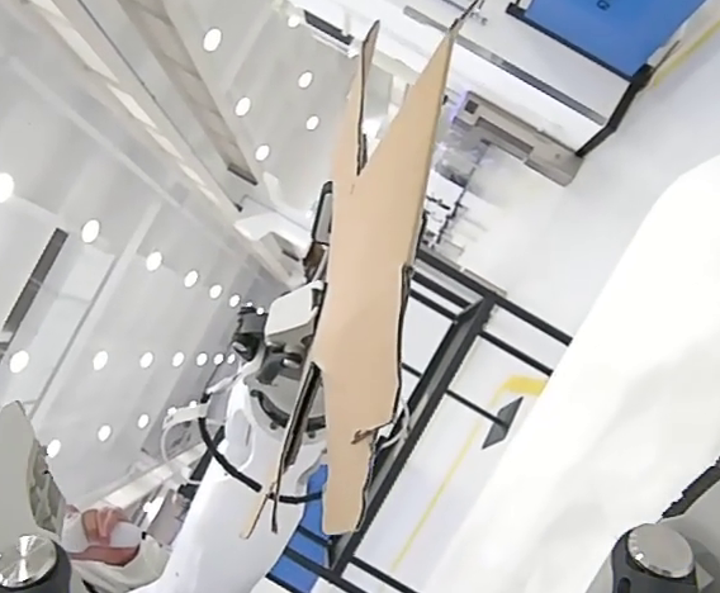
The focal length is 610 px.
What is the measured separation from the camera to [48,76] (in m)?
3.94

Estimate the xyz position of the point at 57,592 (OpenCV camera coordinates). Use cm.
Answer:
(-4.2, 4.1, 7.9)

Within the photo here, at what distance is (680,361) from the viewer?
1.570 ft

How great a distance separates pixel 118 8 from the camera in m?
4.17

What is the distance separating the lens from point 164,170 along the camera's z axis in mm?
5301

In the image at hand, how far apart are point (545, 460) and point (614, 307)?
7.85 inches

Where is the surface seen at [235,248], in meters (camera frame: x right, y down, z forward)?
(-1.332, -0.435, 6.127)

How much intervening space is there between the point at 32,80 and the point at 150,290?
84.03 inches

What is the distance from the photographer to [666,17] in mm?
3818

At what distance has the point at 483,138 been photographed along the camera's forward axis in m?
5.03

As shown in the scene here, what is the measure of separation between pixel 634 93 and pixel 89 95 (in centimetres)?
385.8

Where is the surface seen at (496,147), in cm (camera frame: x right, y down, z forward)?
(102.6, -117.5, 506.8)

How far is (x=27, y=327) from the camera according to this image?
14.855 feet

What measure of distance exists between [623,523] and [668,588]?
402mm

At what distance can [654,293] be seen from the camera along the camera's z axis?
0.61 m

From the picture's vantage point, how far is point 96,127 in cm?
443.8
